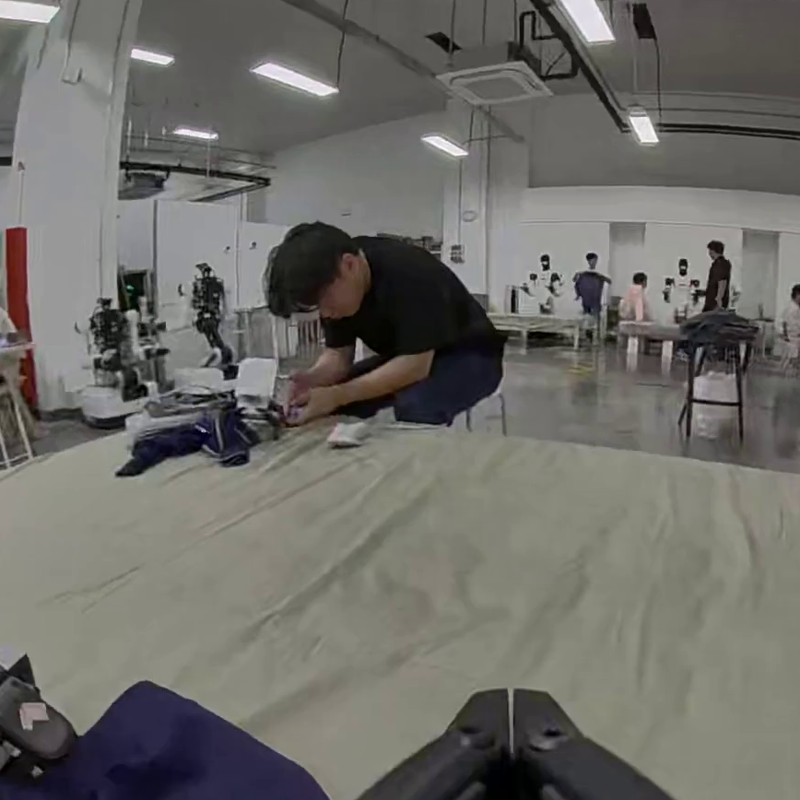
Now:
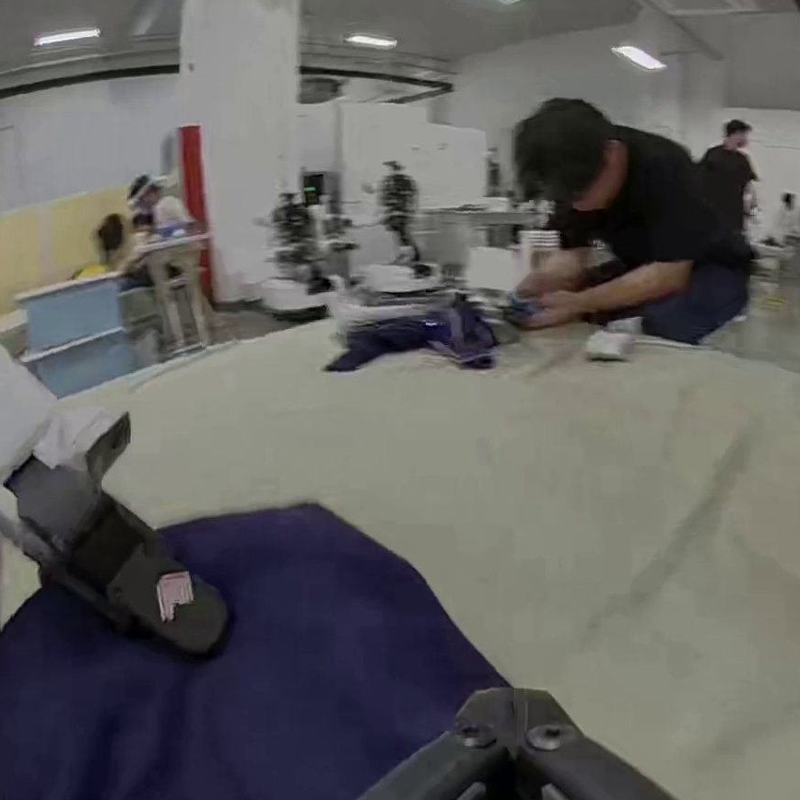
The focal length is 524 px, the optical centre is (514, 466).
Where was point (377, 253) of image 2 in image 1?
[189, 357]
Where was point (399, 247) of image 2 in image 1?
[209, 349]
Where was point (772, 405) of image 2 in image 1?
[471, 468]
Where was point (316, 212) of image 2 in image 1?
[132, 316]
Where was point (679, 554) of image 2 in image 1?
[335, 584]
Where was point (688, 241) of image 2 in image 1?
[432, 333]
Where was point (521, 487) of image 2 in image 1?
[238, 551]
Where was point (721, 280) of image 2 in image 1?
[470, 364]
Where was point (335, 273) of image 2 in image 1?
[150, 378]
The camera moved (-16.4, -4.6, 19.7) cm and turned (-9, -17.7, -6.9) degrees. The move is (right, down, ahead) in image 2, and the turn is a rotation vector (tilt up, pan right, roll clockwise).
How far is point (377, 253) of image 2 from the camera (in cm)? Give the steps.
In image 1: (189, 357)
Lens distortion: too large to triangulate
Estimated depth ≈ 416.7 cm
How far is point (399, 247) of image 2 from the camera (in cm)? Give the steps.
In image 1: (209, 349)
Lens distortion: too large to triangulate
Estimated depth ≈ 405.4 cm
